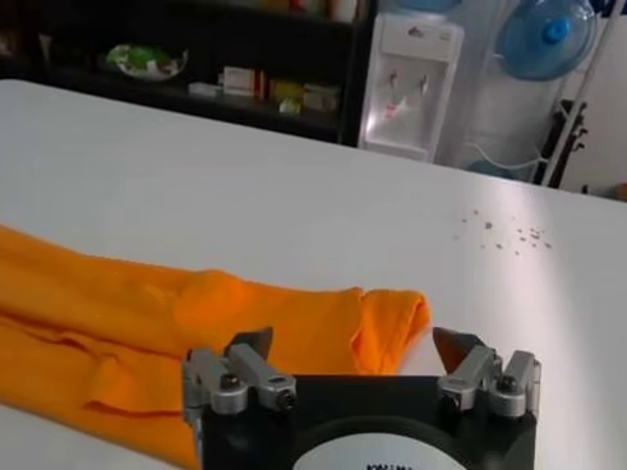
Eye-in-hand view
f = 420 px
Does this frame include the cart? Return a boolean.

false

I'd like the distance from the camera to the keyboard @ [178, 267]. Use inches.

no keyboard in this image

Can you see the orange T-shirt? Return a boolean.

true

